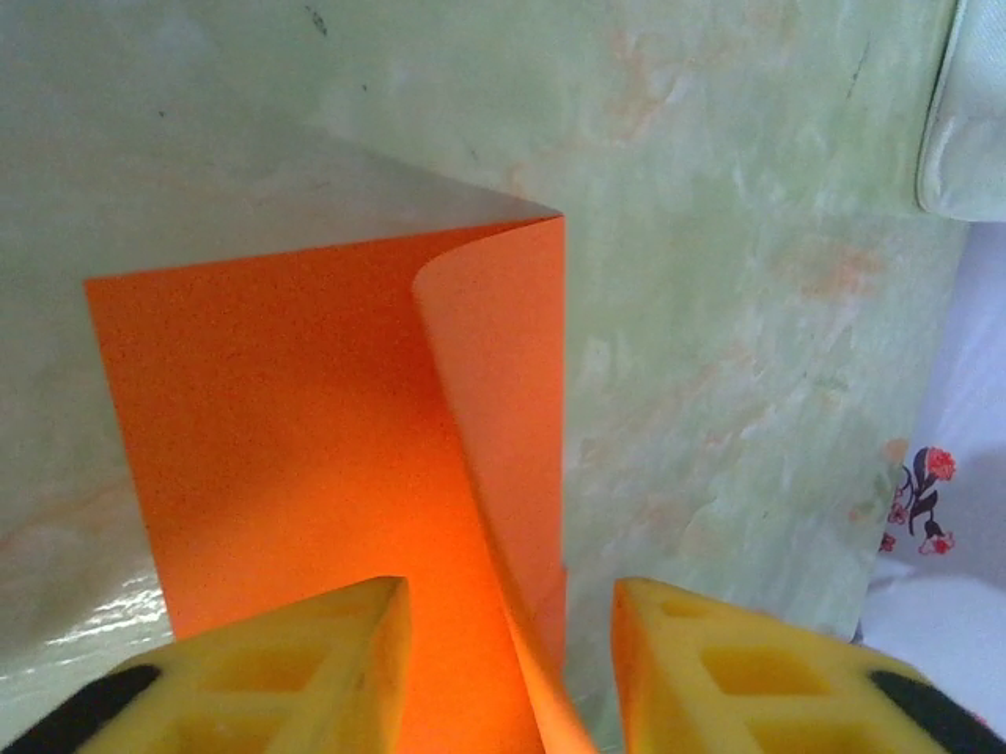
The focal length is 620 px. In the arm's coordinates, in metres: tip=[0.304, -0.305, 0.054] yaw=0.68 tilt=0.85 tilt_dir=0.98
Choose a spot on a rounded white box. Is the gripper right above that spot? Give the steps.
Rounded white box: pixel (972, 110)
Going straight down, the gripper lands at: (362, 488)
Error right in the picture ≈ 0.379 m
Error up in the picture ≈ 0.103 m
Picture right, in the arm's axes = (cos(yaw), sin(yaw)) = (cos(0.68), sin(0.68)) = (0.778, 0.629)
Picture up, in the arm's axes = (-sin(yaw), cos(yaw)) = (-0.629, 0.778)
Move = error right × picture right + error up × picture up = 0.379 × (0.778, 0.629) + 0.103 × (-0.629, 0.778) = (0.230, 0.319) m
Goal = tip + move = (0.304, -0.305) + (0.230, 0.319) = (0.534, 0.014) m
Length of the move = √(0.230² + 0.319²) = 0.393 m
Lined up (within 0.02 m)? 0.393 ≥ 0.02, so no
